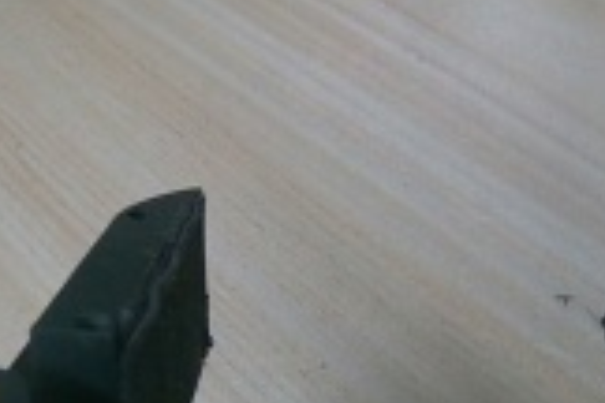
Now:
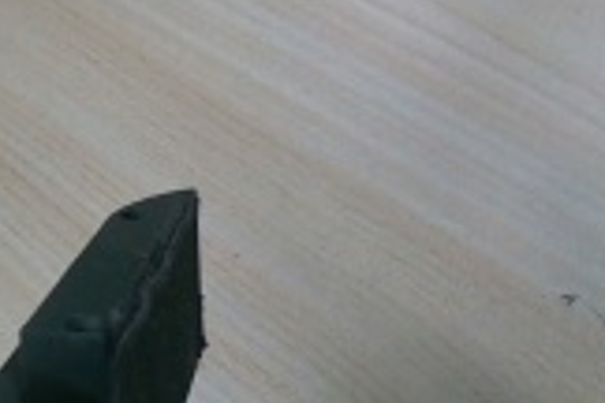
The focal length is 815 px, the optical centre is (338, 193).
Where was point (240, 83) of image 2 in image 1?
[334, 172]
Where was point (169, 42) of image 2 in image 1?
[259, 119]
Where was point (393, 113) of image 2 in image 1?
[499, 219]
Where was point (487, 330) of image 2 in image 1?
out of view
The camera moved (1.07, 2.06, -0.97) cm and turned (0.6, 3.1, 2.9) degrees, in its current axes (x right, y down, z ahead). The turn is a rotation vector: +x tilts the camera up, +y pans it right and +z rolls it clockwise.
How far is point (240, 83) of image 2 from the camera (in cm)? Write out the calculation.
Same point in image 1: (334, 172)
Lens distortion: small
Corrected for the turn = (334, 172) rotated by (-0.6, -3.1, -2.9) degrees = (289, 182)
Disparity in y = 182 − 83 = 99 px
Pixels from centre = 182 − 193 = -11 px
Depth = (focal length × move down − pixels from centre × move ahead) ÷ disparity = (815 × 2.06 − (-11) × (-0.97)) ÷ 99 = (1678.9 − 10.67) ÷ 99 = 1668.23 ÷ 99 = 16.9 cm
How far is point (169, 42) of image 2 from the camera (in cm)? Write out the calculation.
Same point in image 1: (259, 119)
Lens distortion: small
Corrected for the turn = (259, 119) rotated by (-0.6, -3.1, -2.9) degrees = (211, 132)
Disparity in y = 132 − 42 = 90 px
Pixels from centre = 132 − 193 = -61 px
Depth = (focal length × move down − pixels from centre × move ahead) ÷ disparity = (815 × 2.06 − (-61) × (-0.97)) ÷ 90 = (1678.9 − 59.17) ÷ 90 = 1619.73 ÷ 90 = 18.0 cm
